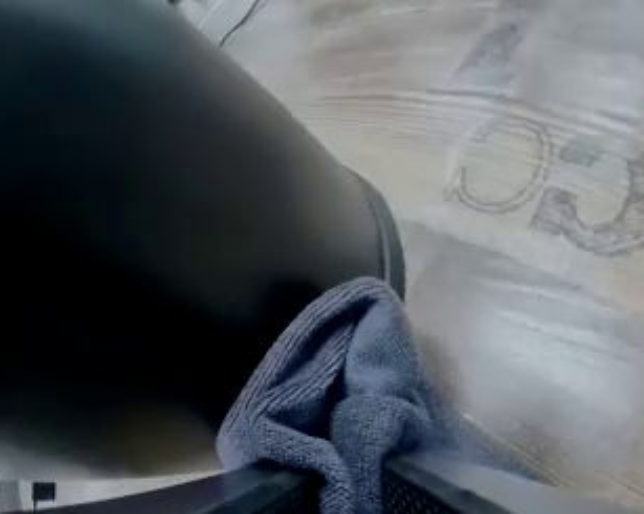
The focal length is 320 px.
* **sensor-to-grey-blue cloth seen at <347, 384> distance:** 10 cm
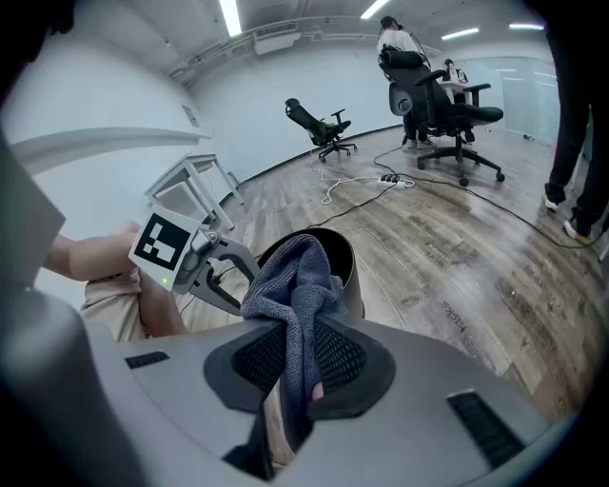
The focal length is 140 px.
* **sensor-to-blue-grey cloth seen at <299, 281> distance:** 11 cm
